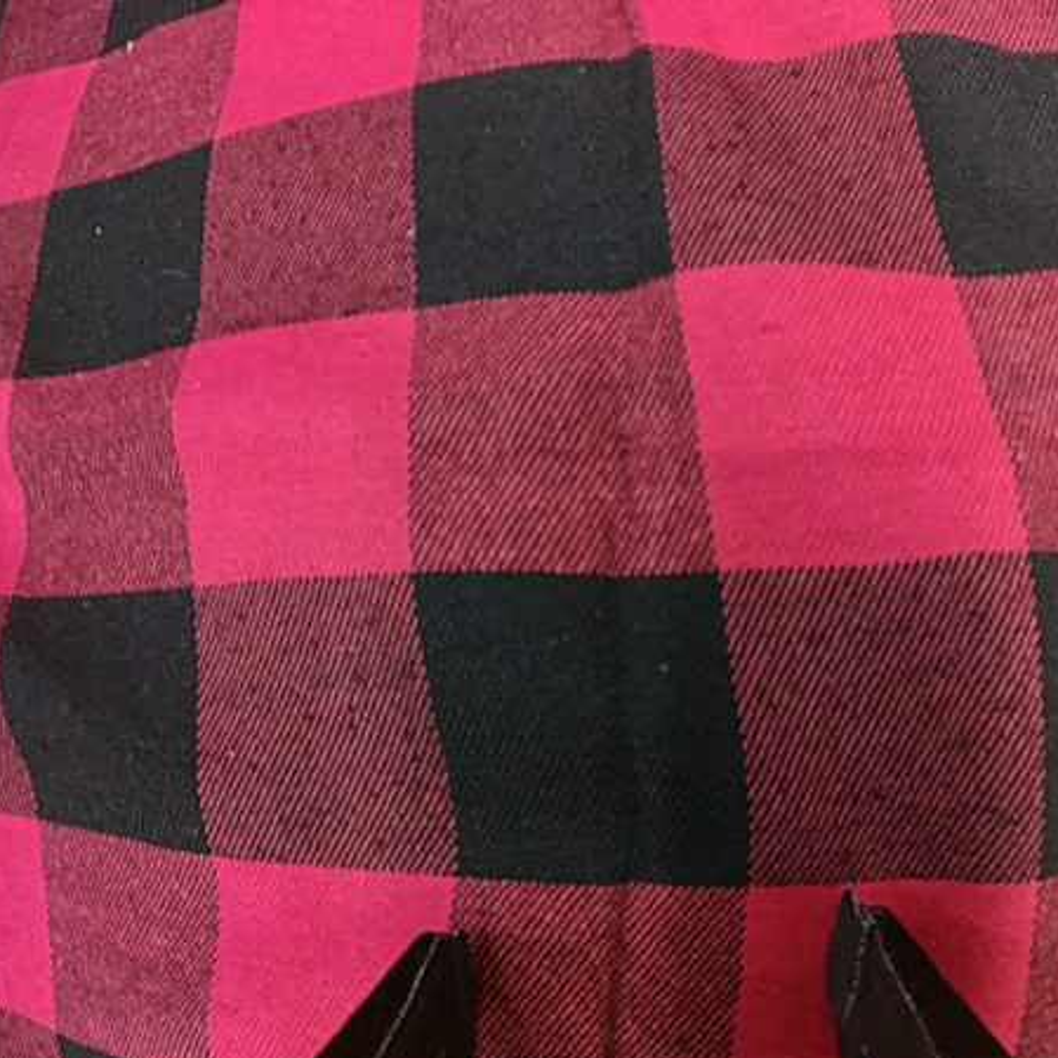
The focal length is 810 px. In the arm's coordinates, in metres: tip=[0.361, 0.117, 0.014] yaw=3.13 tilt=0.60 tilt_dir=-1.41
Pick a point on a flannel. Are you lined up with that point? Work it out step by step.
Flannel: pixel (592, 484)
Spot straight below the gripper: (642, 970)
Error right in the image ≈ -0.007 m
Error up in the image ≈ 0.062 m
Image right, in the arm's axes = (cos(yaw), sin(yaw)) = (cos(3.13), sin(3.13)) = (-1.000, 0.012)
Image up, in the arm's axes = (-sin(yaw), cos(yaw)) = (-0.012, -1.000)
Move = error right * image right + error up * image up = -0.007 * (-1.000, 0.012) + 0.062 * (-0.012, -1.000) = (0.006, -0.062) m
New position = tip + move = (0.361, 0.117) + (0.006, -0.062) = (0.367, 0.055) m
Length of the move = sqrt(0.006^2 + (-0.062)^2) = 0.062 m
Lined up (within 0.02 m)? 0.062 >= 0.02, so no
